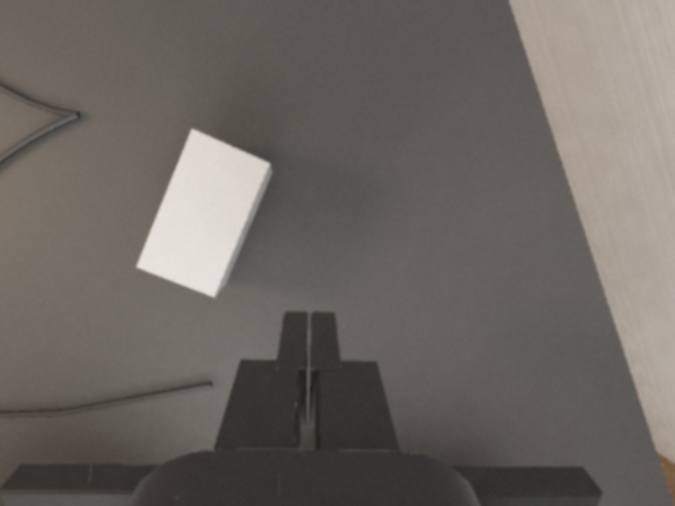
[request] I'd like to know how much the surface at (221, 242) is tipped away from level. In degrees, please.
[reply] about 0 degrees
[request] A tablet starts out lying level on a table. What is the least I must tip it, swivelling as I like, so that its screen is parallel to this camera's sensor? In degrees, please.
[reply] about 10 degrees
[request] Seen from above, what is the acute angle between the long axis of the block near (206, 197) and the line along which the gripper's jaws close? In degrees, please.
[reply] about 68 degrees
